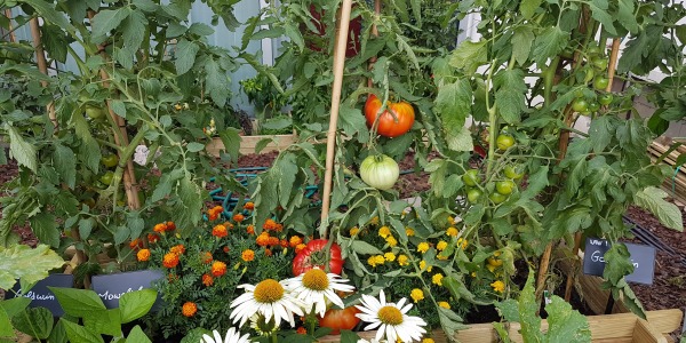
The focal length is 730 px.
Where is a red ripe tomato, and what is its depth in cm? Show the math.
Pixel: (318, 257)
Endpoints: (293, 261), (340, 255)
Apparent span = √((340 − 293)² + (261 − 255)²) = 47 px
Actual span ≈ 8.8 cm
Depth = focal length × actual span ÷ apparent span = 730 × 8.8 ÷ 47 = 136.7 cm
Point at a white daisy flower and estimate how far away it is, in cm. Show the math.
Pixel: (265, 303)
Endpoints: (231, 302), (302, 304)
Apparent span = √((302 − 231)² + (304 − 302)²) = 71 px
Actual span ≈ 10.2 cm
Depth = focal length × actual span ÷ apparent span = 730 × 10.2 ÷ 71 = 104.9 cm
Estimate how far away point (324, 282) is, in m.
1.09
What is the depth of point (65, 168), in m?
1.32
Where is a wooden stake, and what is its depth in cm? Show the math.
Pixel: (41, 64)
Endpoints: (33, 18), (55, 128)
Apparent span = √((55 − 33)² + (128 − 18)²) = 112 px
Actual span ≈ 21.7 cm
Depth = focal length × actual span ÷ apparent span = 730 × 21.7 ÷ 112 = 141.4 cm
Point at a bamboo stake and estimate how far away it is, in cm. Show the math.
Pixel: (120, 138)
Endpoints: (90, 10), (136, 207)
Apparent span = √((136 − 90)² + (207 − 10)²) = 202 px
Actual span ≈ 40.5 cm
Depth = focal length × actual span ÷ apparent span = 730 × 40.5 ÷ 202 = 146.4 cm
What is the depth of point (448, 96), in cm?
126.7
